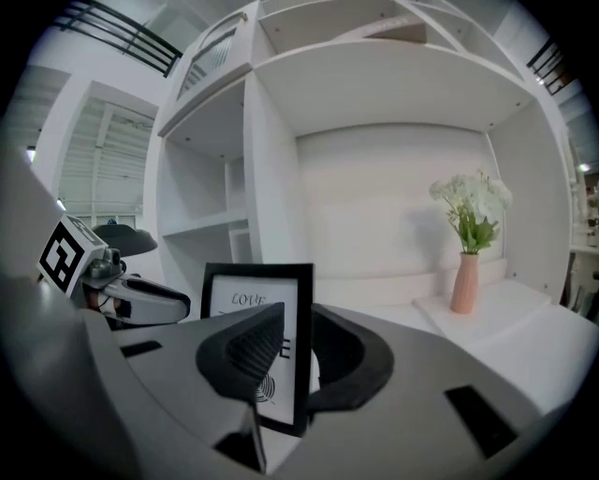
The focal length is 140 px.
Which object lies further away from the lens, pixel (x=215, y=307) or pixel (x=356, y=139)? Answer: pixel (x=356, y=139)
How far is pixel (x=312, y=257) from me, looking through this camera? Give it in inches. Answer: roughly 16.2 inches
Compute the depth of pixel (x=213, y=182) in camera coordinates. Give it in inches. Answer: roughly 15.6 inches
